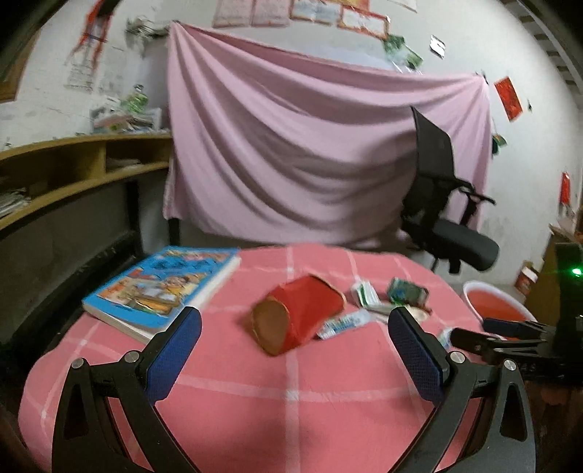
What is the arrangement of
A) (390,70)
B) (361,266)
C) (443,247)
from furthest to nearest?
(390,70) → (443,247) → (361,266)

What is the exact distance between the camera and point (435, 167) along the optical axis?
0.807m

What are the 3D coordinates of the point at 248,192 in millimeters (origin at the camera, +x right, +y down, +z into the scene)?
(-200, -241, 989)

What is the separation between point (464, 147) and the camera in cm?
93.4

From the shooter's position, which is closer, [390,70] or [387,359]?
[387,359]

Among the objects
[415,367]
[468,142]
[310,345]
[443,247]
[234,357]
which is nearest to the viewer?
[415,367]

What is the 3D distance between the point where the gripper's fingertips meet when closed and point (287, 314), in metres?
0.040

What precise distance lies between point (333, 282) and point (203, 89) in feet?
3.275

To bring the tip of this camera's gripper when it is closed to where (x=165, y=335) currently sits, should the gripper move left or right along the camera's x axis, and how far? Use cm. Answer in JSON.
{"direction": "left", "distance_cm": 5.2}

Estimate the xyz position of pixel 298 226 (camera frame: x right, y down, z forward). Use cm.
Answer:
(2.7, -9.3, 107.8)

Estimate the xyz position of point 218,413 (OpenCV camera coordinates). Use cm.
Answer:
(-5.2, 12.0, 11.9)

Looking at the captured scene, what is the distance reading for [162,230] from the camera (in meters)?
1.127

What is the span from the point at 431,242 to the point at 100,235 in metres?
1.483

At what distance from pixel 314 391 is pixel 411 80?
1322 mm

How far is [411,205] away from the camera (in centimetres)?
81.1

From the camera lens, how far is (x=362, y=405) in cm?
13.6

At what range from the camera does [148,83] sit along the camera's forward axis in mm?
763

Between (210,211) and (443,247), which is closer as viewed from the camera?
(443,247)

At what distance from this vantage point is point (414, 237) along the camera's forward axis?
2.435 feet

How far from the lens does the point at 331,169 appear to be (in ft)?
3.211

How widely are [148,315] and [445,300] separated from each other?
408 millimetres

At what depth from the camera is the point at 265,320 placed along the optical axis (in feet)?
0.596

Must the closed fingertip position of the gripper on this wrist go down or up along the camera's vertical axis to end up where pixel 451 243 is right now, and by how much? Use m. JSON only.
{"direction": "up", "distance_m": 0.040}

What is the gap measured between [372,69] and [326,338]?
3.839 feet

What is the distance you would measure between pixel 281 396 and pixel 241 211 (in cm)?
94.4

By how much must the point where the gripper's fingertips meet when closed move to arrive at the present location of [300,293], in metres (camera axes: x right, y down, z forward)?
(0.008, 0.010, 0.078)

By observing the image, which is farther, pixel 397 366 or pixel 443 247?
pixel 443 247
